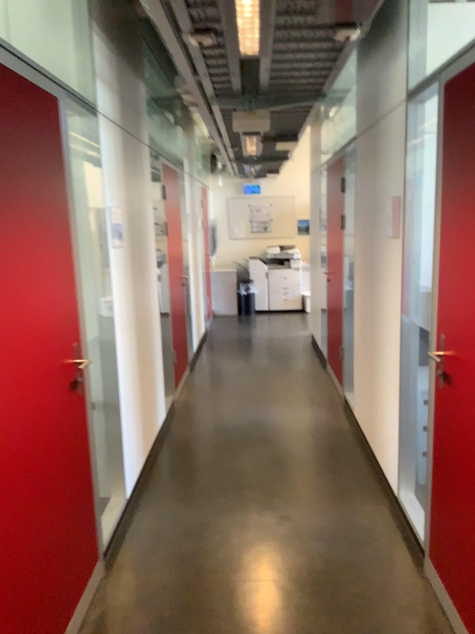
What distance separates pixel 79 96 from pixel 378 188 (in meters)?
1.99

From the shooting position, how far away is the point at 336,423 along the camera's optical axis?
13.8 ft

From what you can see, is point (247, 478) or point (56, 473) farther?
point (247, 478)

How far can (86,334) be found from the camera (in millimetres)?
2148

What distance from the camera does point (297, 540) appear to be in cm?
264

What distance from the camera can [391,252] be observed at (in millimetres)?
3357

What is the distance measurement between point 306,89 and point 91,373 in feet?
6.79

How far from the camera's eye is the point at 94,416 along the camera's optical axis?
7.13 ft

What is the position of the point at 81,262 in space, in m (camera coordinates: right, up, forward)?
(-0.63, 0.19, 2.14)

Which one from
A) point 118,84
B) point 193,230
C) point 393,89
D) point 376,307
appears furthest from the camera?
point 193,230

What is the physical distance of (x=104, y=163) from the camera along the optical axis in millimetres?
2363

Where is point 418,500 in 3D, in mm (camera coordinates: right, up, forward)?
(941, -984, 2709)

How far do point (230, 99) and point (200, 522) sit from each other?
2.37m

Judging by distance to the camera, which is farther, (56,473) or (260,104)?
(260,104)

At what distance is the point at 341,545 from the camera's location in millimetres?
2580

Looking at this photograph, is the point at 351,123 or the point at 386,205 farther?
the point at 351,123

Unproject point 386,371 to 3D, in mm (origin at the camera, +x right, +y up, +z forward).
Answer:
(947, -389, 3314)

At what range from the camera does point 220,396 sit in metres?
4.83

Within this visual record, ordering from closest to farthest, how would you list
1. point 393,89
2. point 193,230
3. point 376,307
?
point 393,89 < point 376,307 < point 193,230

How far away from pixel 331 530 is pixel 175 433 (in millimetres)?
1620

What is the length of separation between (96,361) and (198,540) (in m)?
1.11

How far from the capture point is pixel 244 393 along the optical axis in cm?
493

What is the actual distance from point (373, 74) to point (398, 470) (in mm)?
2490
